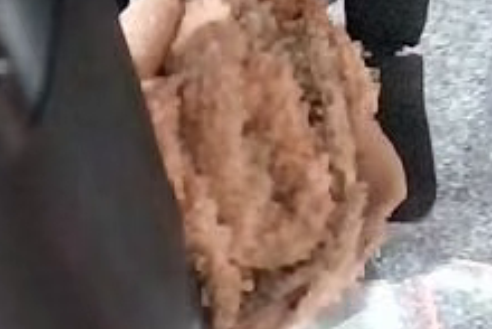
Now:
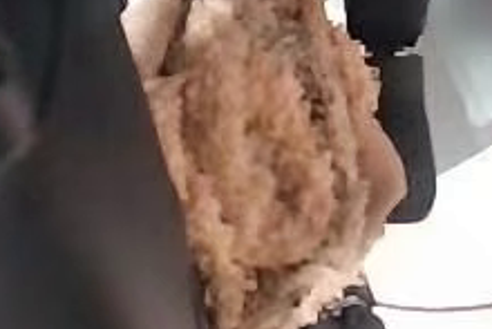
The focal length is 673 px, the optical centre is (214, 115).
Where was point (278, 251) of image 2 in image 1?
moved
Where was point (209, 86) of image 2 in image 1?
moved
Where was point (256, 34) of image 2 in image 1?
moved
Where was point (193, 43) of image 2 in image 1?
moved
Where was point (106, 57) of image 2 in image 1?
on the gripper
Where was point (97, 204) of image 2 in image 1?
on the gripper
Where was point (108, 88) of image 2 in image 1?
on the gripper
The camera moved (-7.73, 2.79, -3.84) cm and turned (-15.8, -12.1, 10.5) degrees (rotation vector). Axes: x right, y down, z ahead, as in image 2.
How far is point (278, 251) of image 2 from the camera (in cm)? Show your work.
In image 1: it moved, so can't triangulate
Depth by eye ≈ 10.6 cm
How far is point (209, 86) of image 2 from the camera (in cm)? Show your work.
In image 1: it moved, so can't triangulate
Depth by eye ≈ 10.8 cm
